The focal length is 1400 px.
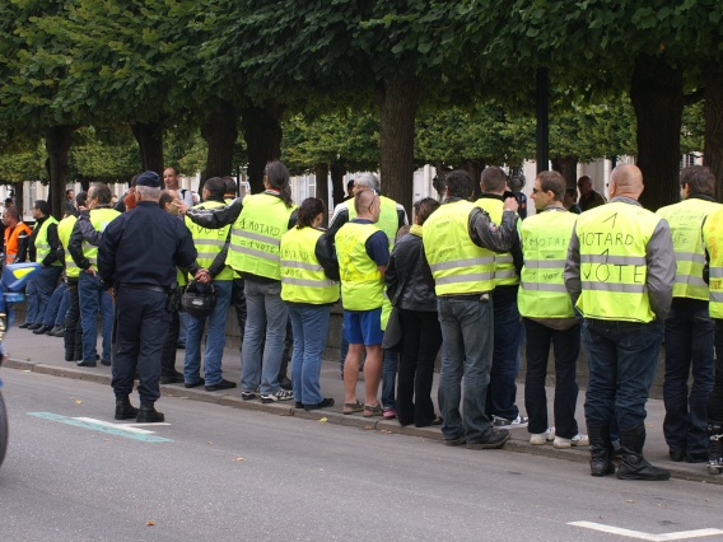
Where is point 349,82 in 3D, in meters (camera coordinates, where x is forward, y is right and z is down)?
(19.27, -0.17, -2.60)

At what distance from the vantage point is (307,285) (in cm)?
1209

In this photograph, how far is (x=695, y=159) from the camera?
48.0 m

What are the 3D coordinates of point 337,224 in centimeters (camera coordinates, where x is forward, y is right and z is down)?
(1217, -20, -40)

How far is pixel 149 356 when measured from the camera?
11.3 m

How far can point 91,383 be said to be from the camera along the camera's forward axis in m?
14.7

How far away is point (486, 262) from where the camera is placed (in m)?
10.3

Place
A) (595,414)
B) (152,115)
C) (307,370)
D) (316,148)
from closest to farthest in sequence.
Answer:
(595,414), (307,370), (152,115), (316,148)

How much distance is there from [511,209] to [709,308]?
1.76 m

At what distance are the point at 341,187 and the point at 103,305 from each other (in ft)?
118

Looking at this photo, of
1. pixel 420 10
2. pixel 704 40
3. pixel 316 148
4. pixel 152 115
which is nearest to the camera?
pixel 704 40

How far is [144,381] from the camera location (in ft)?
37.3

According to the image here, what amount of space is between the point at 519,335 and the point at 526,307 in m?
1.03

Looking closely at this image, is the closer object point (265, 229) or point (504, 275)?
point (504, 275)

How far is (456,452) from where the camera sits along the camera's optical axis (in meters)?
10.4

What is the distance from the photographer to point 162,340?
11404mm

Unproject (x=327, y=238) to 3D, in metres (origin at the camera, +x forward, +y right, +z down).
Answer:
(11.99, -0.29, -0.28)

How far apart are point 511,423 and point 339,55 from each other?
28.2ft

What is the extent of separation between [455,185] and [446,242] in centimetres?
45

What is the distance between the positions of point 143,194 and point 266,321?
2164mm

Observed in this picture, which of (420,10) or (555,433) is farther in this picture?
(420,10)

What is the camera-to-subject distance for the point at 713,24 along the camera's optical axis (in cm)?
1453

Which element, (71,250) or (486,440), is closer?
(486,440)
